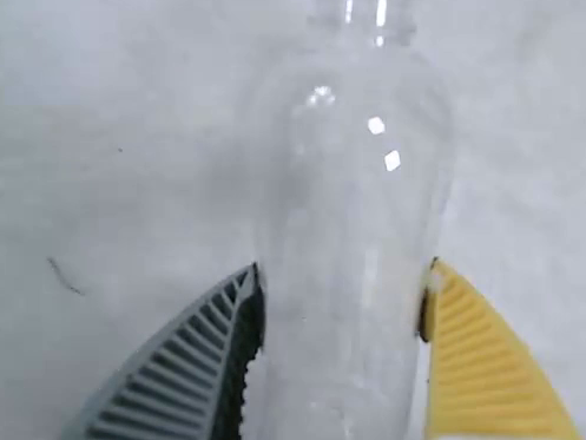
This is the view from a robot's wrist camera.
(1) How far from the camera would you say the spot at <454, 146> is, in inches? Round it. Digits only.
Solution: 6
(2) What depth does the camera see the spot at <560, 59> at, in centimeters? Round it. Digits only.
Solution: 13
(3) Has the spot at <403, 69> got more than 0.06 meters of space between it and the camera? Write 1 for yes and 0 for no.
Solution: 1
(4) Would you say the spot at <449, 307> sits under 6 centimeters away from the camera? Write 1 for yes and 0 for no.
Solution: 0
